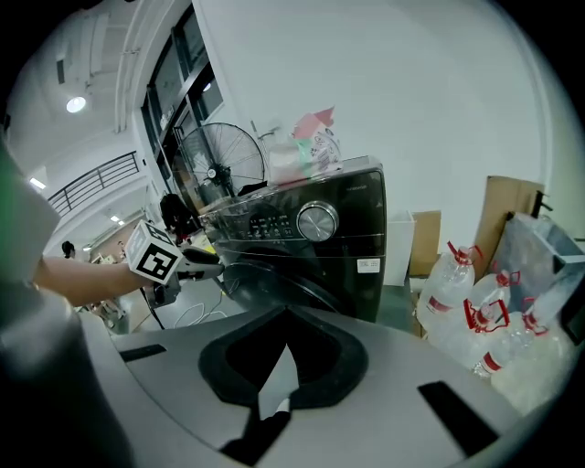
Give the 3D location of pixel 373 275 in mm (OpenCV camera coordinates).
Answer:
(155, 70, 225)

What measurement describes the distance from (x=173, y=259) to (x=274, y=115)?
1057 mm

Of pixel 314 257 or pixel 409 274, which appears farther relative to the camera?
pixel 409 274

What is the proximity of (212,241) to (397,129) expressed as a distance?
3.471ft

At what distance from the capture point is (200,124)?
1398 mm

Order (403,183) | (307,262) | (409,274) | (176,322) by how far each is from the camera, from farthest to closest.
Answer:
(176,322), (409,274), (403,183), (307,262)

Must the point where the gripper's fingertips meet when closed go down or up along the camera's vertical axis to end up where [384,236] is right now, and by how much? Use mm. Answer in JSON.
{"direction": "up", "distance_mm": 55}

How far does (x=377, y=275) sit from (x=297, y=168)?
23.8 centimetres

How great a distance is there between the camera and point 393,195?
700 mm

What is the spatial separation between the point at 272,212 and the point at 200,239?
1.411 m

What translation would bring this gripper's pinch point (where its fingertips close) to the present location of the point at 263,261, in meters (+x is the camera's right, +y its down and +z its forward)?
(-0.059, 0.011, 0.245)

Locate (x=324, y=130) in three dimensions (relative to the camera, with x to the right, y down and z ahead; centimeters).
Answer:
(7.5, -22.6, 24.1)

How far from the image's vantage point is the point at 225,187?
1063 millimetres

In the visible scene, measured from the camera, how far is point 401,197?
0.679m

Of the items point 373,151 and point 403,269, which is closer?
point 373,151

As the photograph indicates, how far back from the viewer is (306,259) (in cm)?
27.7

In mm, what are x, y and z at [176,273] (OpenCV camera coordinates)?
(-207, 67, 208)

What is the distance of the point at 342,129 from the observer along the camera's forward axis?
648 millimetres

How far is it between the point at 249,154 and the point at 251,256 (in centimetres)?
99.3

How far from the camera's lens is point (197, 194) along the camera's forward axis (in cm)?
223.8

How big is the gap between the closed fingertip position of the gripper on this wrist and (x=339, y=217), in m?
0.151

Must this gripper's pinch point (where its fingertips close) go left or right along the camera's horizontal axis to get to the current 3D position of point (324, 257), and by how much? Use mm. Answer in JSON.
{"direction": "right", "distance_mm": 73}

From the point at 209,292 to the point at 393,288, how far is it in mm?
1749

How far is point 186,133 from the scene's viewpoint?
166.1cm

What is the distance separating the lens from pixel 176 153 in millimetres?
2028

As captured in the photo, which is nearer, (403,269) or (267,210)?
(267,210)

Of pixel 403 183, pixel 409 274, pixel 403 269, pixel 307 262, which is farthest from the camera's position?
pixel 409 274
